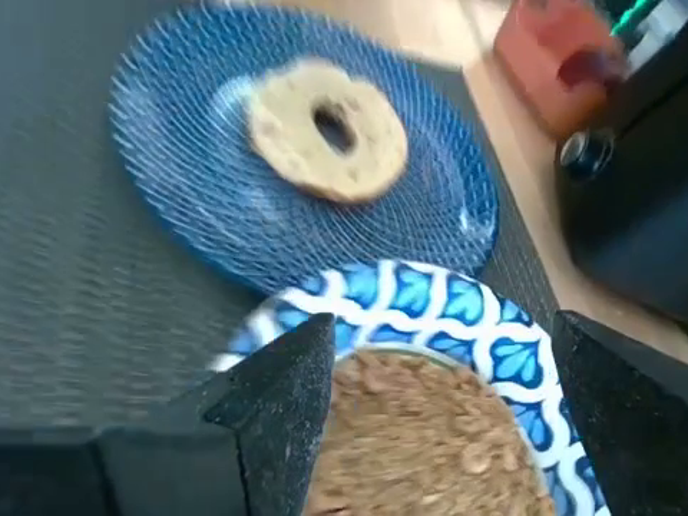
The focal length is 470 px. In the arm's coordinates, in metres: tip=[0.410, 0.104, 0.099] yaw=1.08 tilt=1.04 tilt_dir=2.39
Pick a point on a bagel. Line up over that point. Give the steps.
Bagel: pixel (308, 91)
Spot straight below the gripper: (316, 443)
Error right in the image ≈ -0.032 m
Error up in the image ≈ 0.178 m
Image right, in the arm's axes = (cos(yaw), sin(yaw)) = (cos(1.08), sin(1.08)) = (0.471, 0.882)
Image up, in the arm's axes = (-sin(yaw), cos(yaw)) = (-0.882, 0.471)
Move = error right * image right + error up * image up = -0.032 * (0.471, 0.882) + 0.178 * (-0.882, 0.471) = (-0.172, 0.056) m
Target = tip + move = (0.410, 0.104) + (-0.172, 0.056) = (0.238, 0.160) m
Length of the move = sqrt((-0.172)^2 + 0.056^2) = 0.181 m
Lined up already (within 0.02 m)? 0.181 >= 0.02, so no
